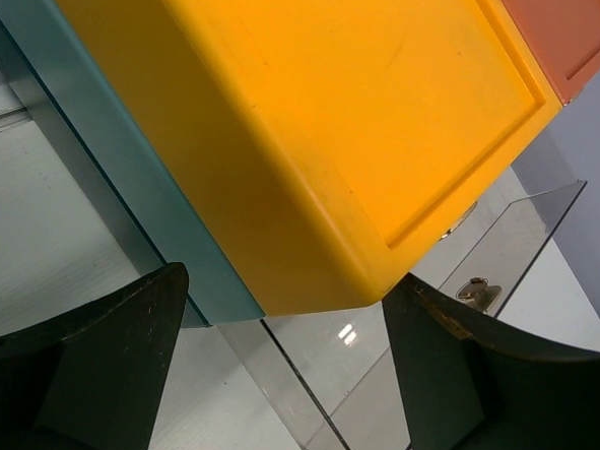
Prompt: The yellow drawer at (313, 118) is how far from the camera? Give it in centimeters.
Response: 12.0 cm.

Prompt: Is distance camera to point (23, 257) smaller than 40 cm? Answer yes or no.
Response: Yes.

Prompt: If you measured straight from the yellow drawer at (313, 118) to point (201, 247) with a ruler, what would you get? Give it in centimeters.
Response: 9.3 cm.

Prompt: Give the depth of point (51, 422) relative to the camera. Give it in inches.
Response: 2.7 in.

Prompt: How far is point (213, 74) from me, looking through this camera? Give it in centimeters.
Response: 11.0 cm.

